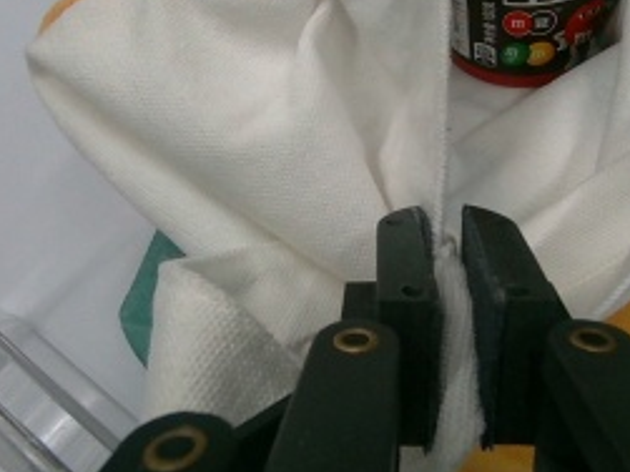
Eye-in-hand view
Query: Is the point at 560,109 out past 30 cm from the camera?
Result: No
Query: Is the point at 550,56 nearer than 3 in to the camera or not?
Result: No
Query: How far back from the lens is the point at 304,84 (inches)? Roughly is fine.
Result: Maybe 4 in.
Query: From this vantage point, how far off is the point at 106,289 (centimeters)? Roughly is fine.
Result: Estimated at 19 cm.
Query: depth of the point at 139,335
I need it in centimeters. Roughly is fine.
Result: About 17 cm.
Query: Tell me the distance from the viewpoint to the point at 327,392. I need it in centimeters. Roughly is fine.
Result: Depth: 6 cm.
